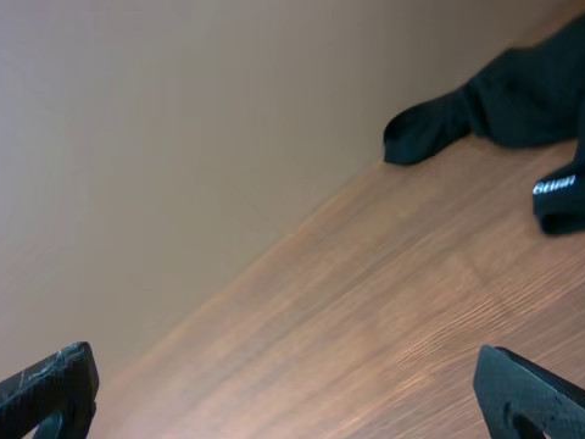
1. Toward which side of the picture must the tiny white logo at column 555, row 184 be pushed to come into line with the gripper?
Left
2. Would moving the gripper ahead by 9 centimetres carry its fingertips past the tiny white logo at column 555, row 184? Write 1 for yes and 0 for no.
0
